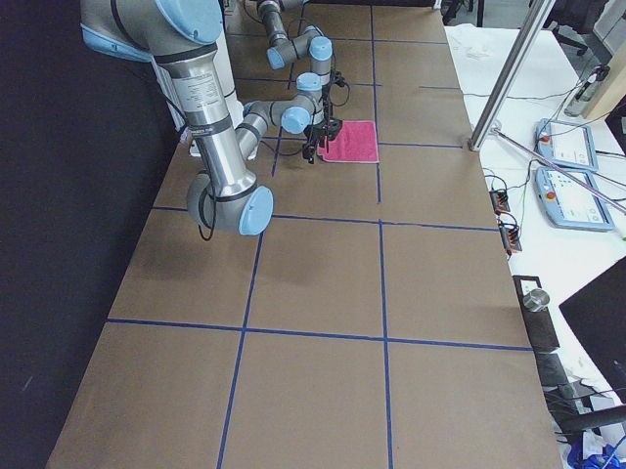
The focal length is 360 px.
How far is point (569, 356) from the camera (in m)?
1.08
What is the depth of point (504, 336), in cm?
101.0
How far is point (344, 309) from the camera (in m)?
1.06
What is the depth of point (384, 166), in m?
1.39
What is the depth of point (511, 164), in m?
1.53
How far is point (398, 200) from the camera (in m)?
1.29
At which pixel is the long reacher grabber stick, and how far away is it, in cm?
(592, 191), 141.0 cm
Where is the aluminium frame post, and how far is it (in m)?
(535, 16), 1.024 m
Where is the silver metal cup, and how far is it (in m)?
(536, 299), 1.083 m
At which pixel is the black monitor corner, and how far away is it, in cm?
(596, 313), 89.0 cm
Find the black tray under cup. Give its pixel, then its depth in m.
(542, 332), 1.055 m
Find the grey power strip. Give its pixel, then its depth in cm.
(577, 104), 167.0 cm
